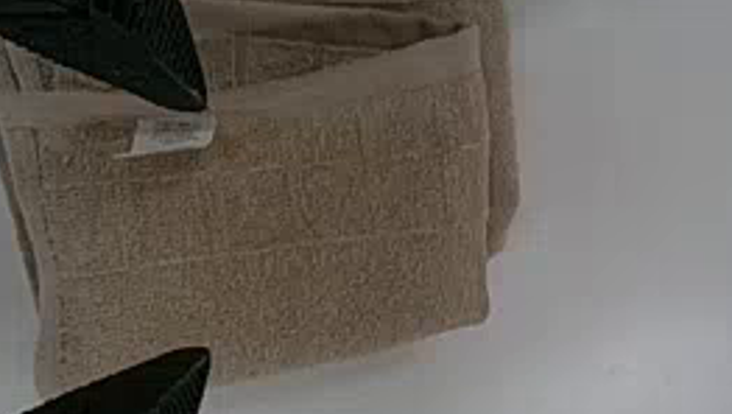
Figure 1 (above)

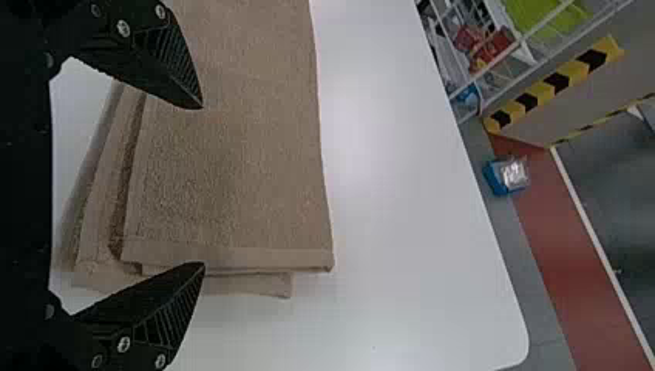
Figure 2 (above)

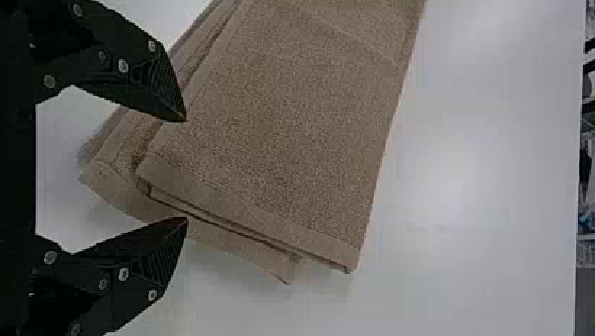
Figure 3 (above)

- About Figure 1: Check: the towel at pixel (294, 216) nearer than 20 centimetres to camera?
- no
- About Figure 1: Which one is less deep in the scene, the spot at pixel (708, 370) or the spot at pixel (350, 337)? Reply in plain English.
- The spot at pixel (350, 337) is closer.
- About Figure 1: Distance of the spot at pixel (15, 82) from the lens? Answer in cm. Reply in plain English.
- Around 22.6 centimetres.
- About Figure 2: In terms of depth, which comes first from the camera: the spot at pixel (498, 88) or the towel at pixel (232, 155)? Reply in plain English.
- Going with the towel at pixel (232, 155).
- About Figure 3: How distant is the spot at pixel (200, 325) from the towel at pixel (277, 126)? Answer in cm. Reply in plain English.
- Roughly 14.4 centimetres in a straight line.
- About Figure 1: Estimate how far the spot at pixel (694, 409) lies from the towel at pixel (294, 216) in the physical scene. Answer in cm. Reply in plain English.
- They're about 27.5 centimetres apart.
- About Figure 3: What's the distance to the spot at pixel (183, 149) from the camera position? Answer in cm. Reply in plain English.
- The camera is 20.8 centimetres from the spot at pixel (183, 149).
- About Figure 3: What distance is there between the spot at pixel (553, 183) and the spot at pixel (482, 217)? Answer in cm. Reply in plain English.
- 13.1 centimetres
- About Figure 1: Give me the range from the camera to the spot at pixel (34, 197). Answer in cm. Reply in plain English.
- Approximately 23.0 centimetres.
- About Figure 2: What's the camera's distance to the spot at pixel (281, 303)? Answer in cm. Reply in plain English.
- 27.9 centimetres.
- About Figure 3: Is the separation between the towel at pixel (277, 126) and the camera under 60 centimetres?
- yes
